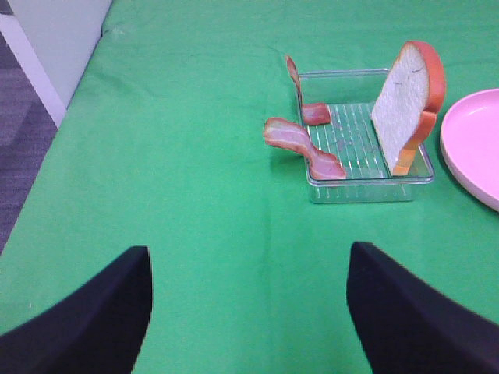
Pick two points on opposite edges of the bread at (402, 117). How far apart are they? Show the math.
Real span: about 13.4 cm
Edge pixels: (384, 156), (434, 50)
Span in the image = sqrt((434 - 384)^2 + (156 - 50)^2) = 117 px
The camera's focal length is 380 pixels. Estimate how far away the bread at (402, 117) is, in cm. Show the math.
Depth = focal length * real span / span in the image = 380 * 13.4 / 117 = 43.5 cm
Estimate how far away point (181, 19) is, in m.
0.716
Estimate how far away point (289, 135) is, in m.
0.426
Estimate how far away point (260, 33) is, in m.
0.680
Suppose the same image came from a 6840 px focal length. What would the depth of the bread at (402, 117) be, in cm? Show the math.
Depth = focal length * real span / span in the image = 6840 * 13.4 / 117 = 783.4 cm
